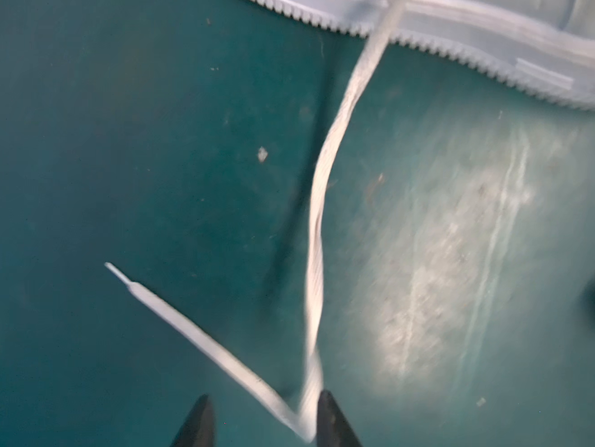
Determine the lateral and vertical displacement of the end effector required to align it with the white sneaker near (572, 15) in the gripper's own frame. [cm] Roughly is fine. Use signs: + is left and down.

(-10, -10)

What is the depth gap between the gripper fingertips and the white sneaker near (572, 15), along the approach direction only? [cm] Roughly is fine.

6

